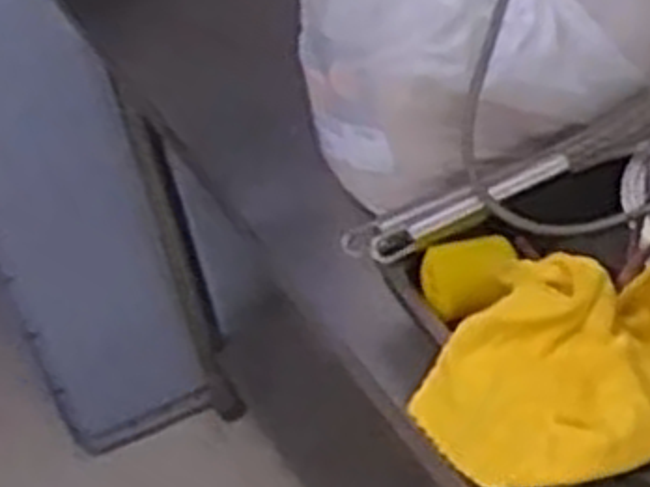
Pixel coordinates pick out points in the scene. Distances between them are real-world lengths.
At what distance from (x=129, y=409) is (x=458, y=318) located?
1411 millimetres

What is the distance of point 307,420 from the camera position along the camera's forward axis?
2099 millimetres

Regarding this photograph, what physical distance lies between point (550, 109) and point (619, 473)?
331mm

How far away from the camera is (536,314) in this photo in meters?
0.947

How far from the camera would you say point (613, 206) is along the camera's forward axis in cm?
106.0

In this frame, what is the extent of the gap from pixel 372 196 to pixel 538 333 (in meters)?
0.270

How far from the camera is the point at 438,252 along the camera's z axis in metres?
1.056

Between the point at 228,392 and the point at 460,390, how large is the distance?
127.9 cm

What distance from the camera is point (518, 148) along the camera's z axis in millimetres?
1091

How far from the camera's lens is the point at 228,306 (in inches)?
81.40

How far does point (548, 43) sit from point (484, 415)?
12.12 inches

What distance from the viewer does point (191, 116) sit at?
1.858 metres

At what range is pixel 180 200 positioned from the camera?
1.916 m

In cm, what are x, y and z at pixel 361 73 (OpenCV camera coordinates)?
(3.0, -13.4, 110.0)

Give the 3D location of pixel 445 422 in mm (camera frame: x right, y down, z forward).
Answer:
(84, 125, 963)

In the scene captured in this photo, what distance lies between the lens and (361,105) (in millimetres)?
1124

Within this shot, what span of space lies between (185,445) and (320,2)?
1224 mm

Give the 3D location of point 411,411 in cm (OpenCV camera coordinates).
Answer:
(6.3, 12.1, 99.6)
